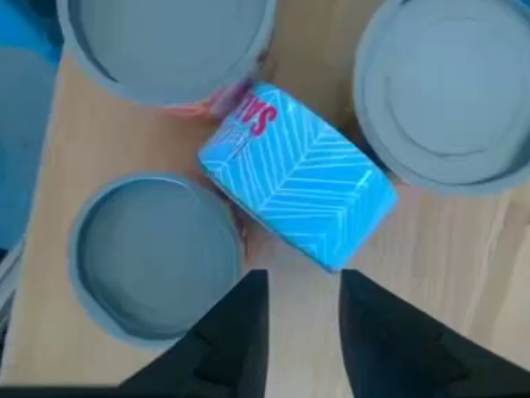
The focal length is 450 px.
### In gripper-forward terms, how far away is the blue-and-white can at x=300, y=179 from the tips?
3.2 centimeters

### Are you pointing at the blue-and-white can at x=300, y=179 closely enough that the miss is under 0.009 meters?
No

